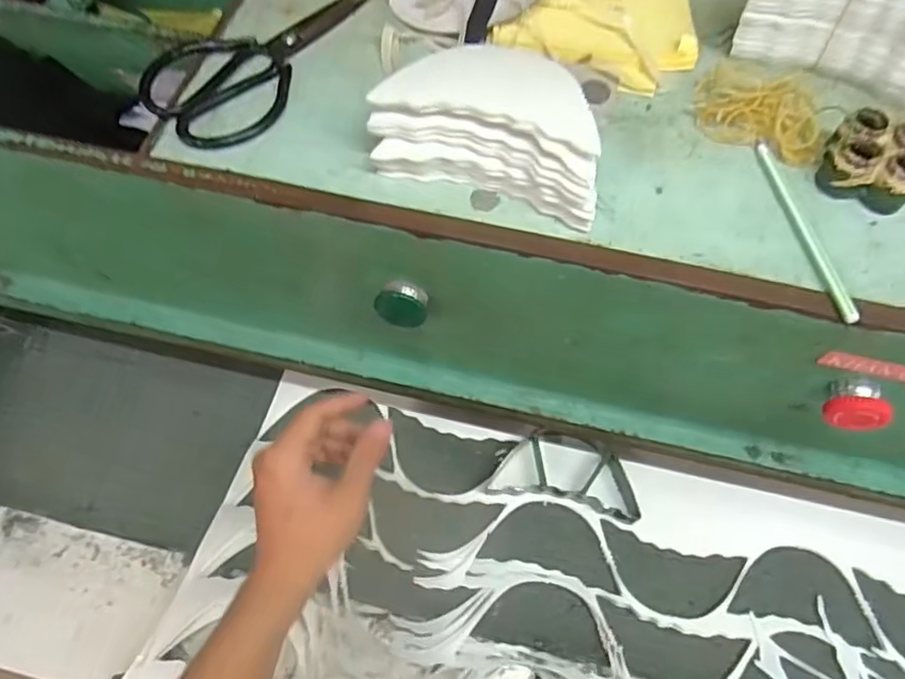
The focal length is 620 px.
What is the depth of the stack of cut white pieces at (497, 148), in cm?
38.8
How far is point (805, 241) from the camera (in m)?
0.387
